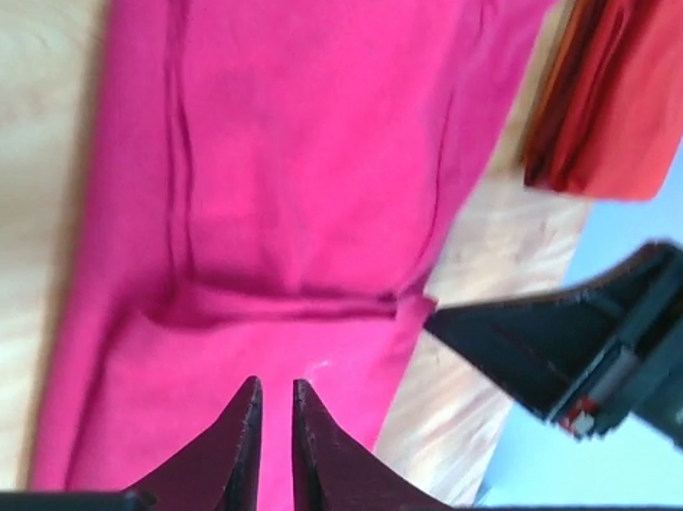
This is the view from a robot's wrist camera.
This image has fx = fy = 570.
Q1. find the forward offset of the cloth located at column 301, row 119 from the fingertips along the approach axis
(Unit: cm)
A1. 9.9 cm

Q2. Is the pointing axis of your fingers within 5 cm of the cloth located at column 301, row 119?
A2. yes

